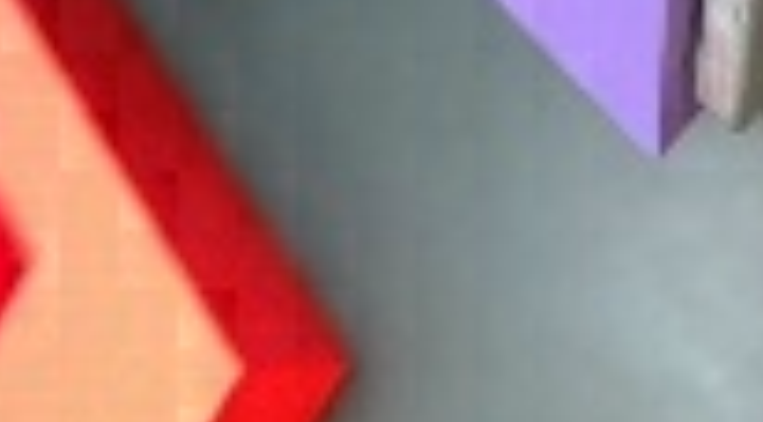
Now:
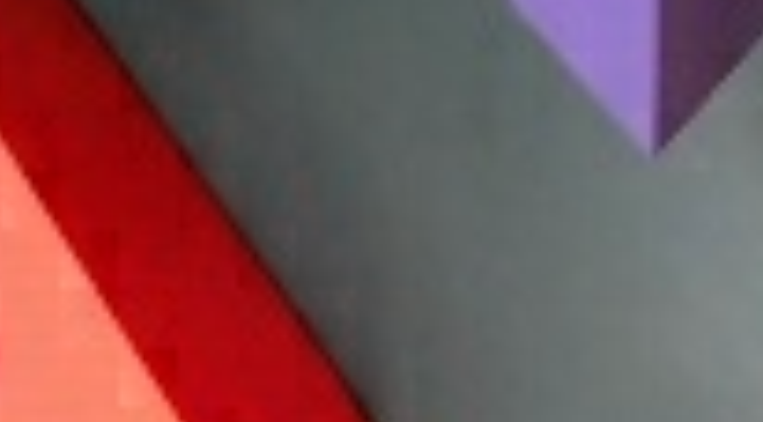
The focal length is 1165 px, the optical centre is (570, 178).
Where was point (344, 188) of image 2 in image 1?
[343, 165]
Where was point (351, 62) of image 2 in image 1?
[359, 62]
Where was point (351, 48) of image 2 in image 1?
[360, 50]
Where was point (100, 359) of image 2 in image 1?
[144, 273]
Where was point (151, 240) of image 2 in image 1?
[180, 182]
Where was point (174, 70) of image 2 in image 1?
[189, 40]
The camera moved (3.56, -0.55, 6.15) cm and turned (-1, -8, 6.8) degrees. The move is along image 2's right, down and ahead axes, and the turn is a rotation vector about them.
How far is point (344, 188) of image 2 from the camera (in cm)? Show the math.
In image 1: (343, 165)
Lens distortion: small
Without the rotation = (343, 165) rotated by (1, 8, -6.8) degrees = (507, 162)
Shift in x = 507 - 344 = 163 px
Pixels from centre = 507 - 570 = -63 px
Depth = (focal length * move right - pixels from centre * move ahead) / shift = (1165 * 3.56 - (-63) * 6.15) / 163 = (4147.4 - (-387.45)) / 163 = 4534.85 / 163 = 27.8 cm
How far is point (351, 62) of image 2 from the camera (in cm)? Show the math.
In image 1: (359, 62)
Lens distortion: small, but non-square pixels can throw off triangulation
Estimated depth ~ 28.0 cm
